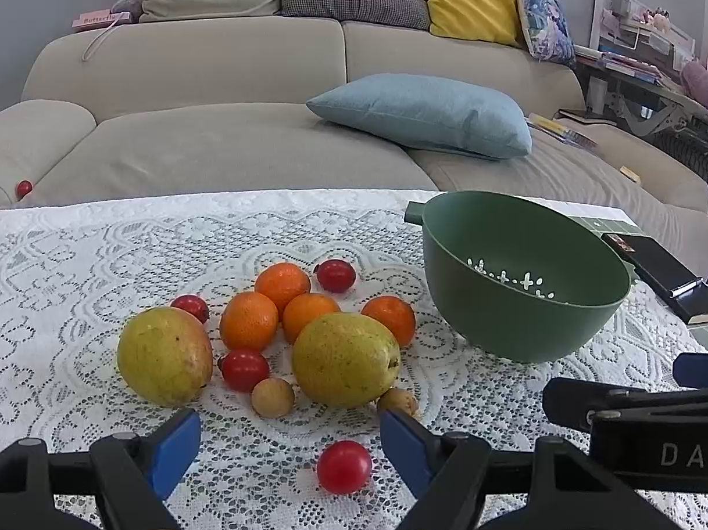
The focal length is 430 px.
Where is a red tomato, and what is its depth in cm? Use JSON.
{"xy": [333, 274], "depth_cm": 38.5}
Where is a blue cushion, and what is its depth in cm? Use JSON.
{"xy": [424, 112], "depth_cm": 74.2}
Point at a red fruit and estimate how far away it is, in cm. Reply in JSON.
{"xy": [343, 468], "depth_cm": 22.7}
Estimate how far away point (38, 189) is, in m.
0.644
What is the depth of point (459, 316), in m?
0.317
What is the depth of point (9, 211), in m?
0.540
